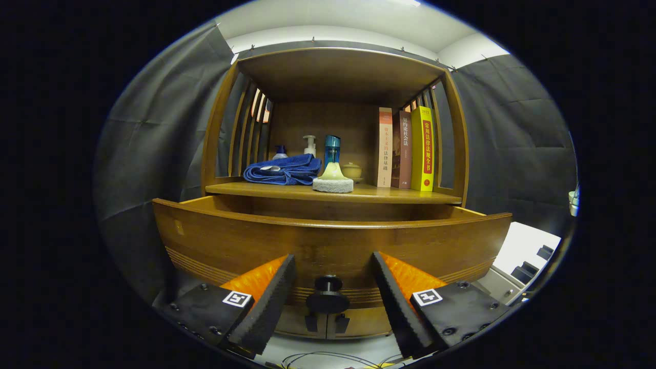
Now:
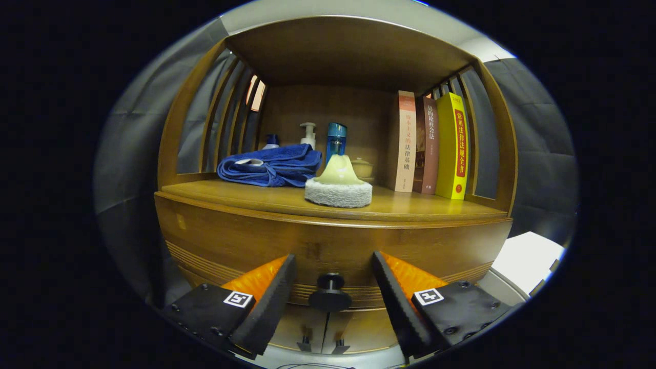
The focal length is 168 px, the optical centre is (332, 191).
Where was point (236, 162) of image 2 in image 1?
[260, 168]
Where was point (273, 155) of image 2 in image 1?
[286, 163]
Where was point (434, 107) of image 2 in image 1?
[408, 119]
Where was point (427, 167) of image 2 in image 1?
[402, 167]
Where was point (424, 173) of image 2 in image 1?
[400, 173]
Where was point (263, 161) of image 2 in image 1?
[280, 167]
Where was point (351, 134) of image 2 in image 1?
[344, 143]
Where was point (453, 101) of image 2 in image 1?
[422, 113]
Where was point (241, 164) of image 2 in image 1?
[265, 169]
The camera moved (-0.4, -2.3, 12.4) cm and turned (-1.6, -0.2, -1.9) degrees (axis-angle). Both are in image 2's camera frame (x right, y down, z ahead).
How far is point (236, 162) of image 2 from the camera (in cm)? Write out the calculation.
Match in image 1: (260, 168)
Lens distortion: too large to triangulate
Depth ≈ 25.2 cm
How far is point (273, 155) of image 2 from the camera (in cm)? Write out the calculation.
Match in image 1: (286, 163)
Lens distortion: too large to triangulate
Depth ≈ 28.8 cm
